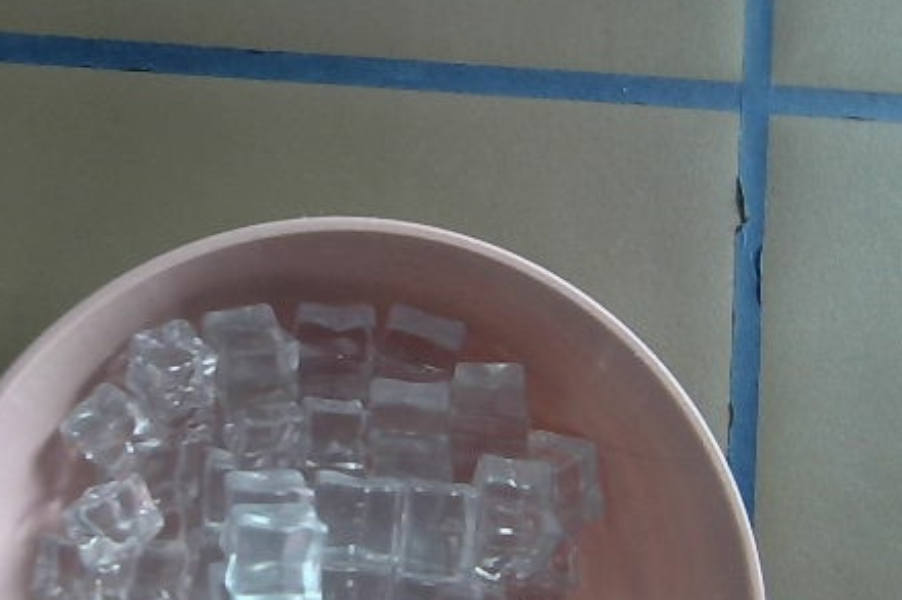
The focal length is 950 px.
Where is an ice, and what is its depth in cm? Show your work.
Location: (271, 539)
Edge pixels: (228, 560), (318, 560)
Size in pixels = 318 - 228 = 90 px
Physical size ≈ 2.6 cm
Depth = focal length * physical size / size in pixels = 950 * 2.6 / 90 = 27.4 cm
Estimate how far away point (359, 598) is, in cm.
27.8
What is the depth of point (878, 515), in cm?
34.7
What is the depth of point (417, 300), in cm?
27.8
